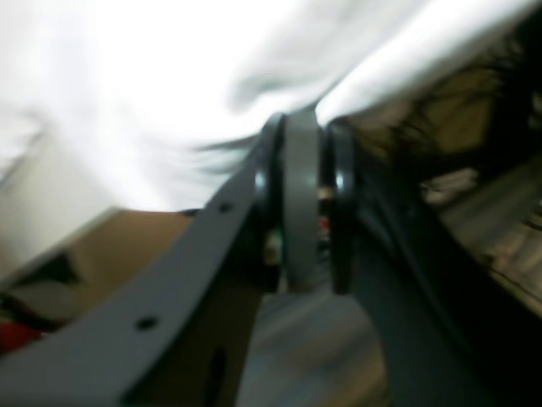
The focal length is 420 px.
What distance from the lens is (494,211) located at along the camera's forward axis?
0.440 meters

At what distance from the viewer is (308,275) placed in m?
0.098

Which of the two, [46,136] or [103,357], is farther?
[46,136]

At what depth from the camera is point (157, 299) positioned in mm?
65

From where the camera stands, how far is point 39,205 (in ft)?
1.160

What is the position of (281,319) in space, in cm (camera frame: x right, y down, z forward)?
(0.8, 7.3, 26.9)

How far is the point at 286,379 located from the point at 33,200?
253mm

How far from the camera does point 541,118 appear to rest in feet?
1.999

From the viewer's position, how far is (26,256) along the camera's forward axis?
0.443m

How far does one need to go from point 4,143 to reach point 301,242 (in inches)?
13.95

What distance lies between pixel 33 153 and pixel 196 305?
0.316 m

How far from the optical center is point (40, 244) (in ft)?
1.273

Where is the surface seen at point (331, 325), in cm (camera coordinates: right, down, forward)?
(4.1, 8.0, 27.7)

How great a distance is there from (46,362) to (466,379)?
52 millimetres

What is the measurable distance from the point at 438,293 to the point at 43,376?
0.052 m

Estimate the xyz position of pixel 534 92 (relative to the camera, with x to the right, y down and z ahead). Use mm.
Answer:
(417, -175, 607)

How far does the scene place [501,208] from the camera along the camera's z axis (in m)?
0.451

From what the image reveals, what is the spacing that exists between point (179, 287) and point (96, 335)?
13 mm

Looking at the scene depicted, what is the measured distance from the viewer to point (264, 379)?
25.2 centimetres
